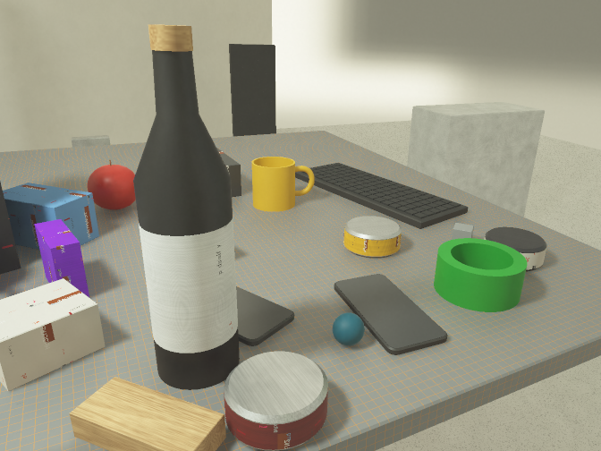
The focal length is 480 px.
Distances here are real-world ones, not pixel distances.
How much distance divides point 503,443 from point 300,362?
1171 mm

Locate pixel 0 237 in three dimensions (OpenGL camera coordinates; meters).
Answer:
(-0.369, -0.015, -0.626)

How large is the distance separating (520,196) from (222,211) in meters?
2.313

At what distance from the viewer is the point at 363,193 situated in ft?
2.945

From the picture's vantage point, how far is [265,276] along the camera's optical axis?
2.085 ft

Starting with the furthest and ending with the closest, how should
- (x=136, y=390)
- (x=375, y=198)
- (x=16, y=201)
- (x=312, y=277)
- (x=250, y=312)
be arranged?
(x=375, y=198) → (x=16, y=201) → (x=312, y=277) → (x=250, y=312) → (x=136, y=390)

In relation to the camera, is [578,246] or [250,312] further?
[578,246]

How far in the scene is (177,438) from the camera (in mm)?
357

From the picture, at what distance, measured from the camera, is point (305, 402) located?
374mm

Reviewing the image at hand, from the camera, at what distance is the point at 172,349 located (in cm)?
42.5

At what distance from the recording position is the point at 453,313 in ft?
1.809

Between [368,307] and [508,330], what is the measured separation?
6.21 inches

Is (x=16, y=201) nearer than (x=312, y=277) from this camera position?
No

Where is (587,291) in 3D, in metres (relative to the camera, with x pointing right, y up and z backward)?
(0.371, -0.085, -0.599)

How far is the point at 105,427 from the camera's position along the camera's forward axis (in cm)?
36.9

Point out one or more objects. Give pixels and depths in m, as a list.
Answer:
- mug (276, 183): 0.833 m
- can (372, 236): 0.671 m
- block (145, 421): 0.374 m

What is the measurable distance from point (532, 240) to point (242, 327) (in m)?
0.426

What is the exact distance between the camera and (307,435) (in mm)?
376
